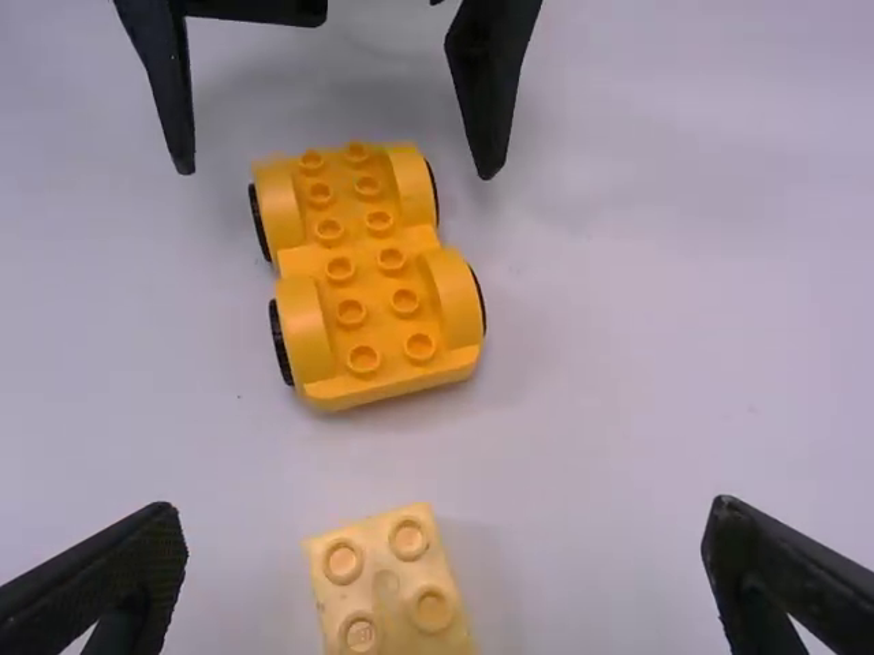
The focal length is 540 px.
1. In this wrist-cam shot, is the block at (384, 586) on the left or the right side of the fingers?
Left.
